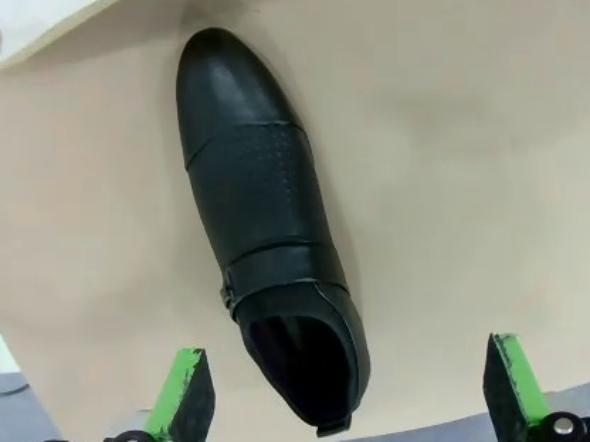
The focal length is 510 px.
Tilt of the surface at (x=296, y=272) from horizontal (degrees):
45 deg
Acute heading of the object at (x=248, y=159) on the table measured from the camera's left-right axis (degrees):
71 deg
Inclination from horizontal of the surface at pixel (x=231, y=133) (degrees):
17 deg
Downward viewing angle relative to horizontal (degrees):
67 deg
